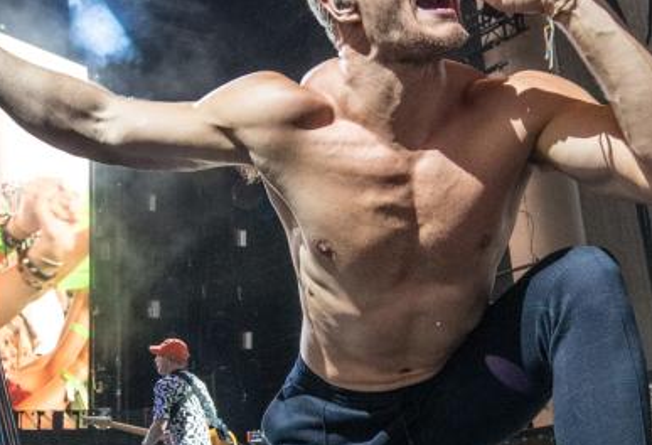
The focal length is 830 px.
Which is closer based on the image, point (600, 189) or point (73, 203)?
point (600, 189)

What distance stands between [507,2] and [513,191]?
33 cm

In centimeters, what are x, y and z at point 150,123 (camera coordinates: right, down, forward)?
(-31, -17, 144)

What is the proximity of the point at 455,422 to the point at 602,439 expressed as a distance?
294 millimetres

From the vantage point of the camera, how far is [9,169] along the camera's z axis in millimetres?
10158

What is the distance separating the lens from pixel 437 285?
1.48 m

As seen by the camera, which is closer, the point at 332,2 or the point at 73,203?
the point at 332,2

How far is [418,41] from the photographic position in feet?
4.87

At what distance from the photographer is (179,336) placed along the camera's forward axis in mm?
11680

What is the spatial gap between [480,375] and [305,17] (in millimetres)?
10212

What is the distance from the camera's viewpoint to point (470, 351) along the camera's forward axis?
1.49m

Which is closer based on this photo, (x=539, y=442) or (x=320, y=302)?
(x=320, y=302)

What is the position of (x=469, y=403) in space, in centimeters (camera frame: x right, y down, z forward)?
(25, 33, 148)

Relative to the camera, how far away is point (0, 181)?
1010 cm

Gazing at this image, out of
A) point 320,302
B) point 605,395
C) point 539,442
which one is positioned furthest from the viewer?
point 539,442

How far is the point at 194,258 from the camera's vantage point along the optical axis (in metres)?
12.2

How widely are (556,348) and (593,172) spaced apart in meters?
0.30

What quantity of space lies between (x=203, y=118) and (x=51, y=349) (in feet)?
30.2

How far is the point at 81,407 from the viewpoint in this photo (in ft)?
32.9

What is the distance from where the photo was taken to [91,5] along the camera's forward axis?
11491 millimetres

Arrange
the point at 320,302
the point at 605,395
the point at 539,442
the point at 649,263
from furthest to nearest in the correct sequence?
the point at 649,263 > the point at 539,442 > the point at 320,302 > the point at 605,395

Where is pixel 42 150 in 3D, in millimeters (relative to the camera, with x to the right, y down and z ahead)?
(-3581, -887, 10366)

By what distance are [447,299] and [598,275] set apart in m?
0.26
